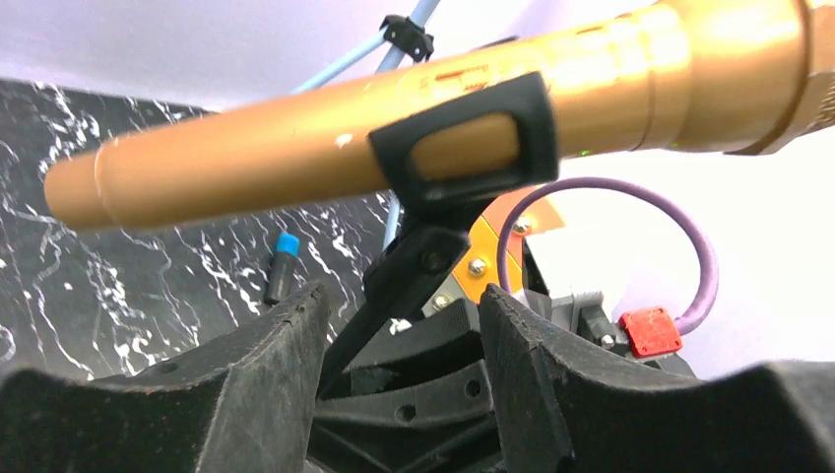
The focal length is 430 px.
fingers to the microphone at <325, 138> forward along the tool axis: 10 mm
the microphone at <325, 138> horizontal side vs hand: left
